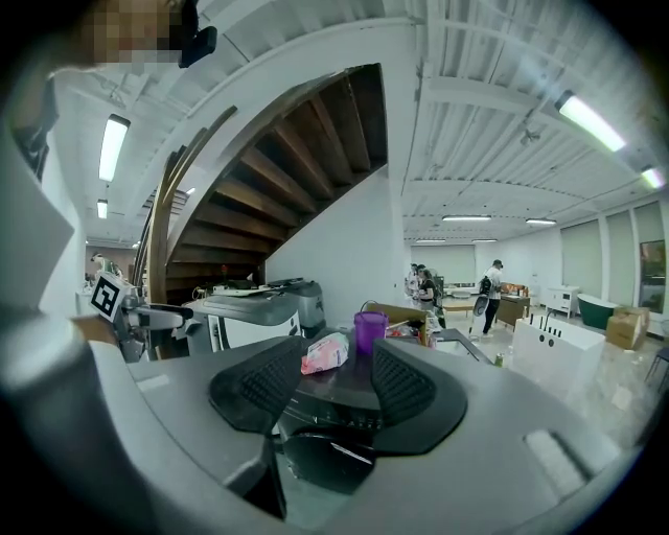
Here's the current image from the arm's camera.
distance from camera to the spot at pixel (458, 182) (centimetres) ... 196.4
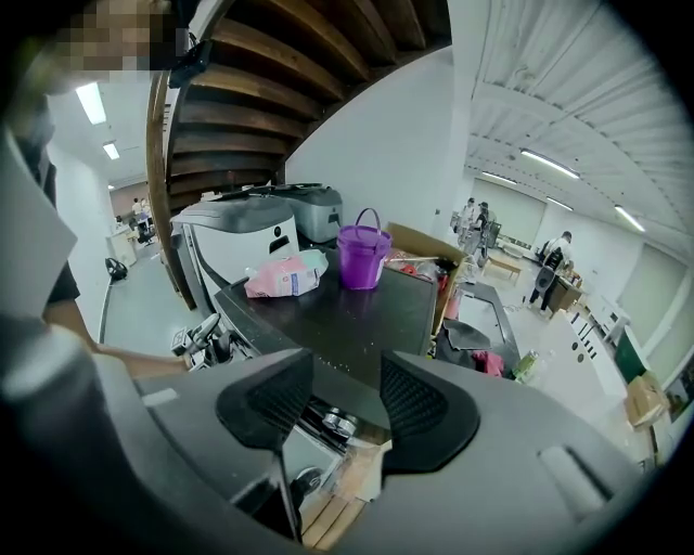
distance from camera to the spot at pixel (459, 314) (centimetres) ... 86.6
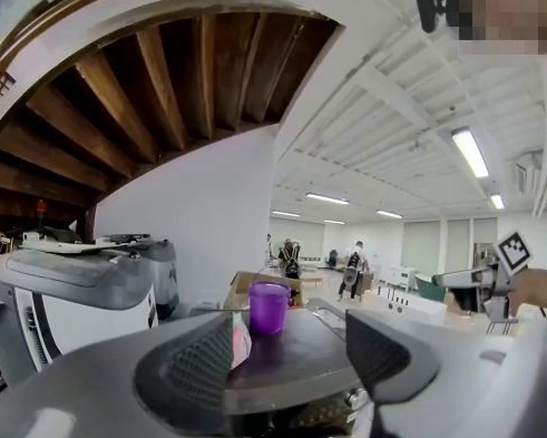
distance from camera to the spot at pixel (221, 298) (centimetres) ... 151.7
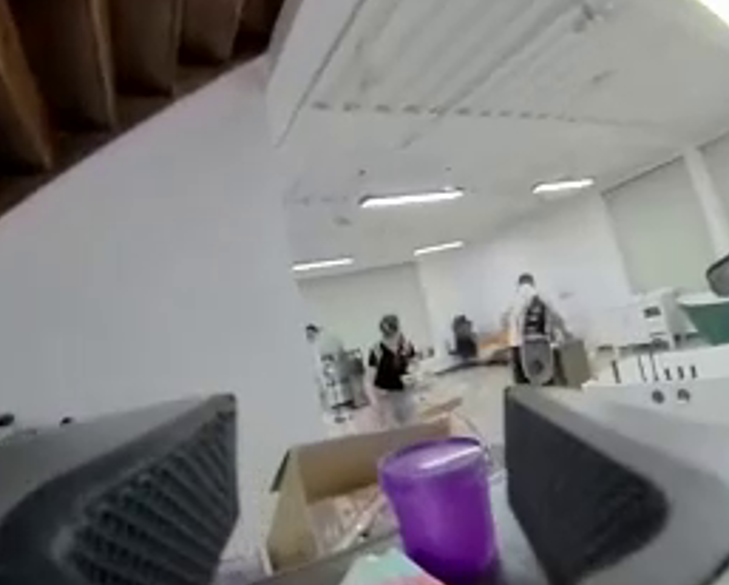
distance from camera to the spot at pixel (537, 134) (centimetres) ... 354.7
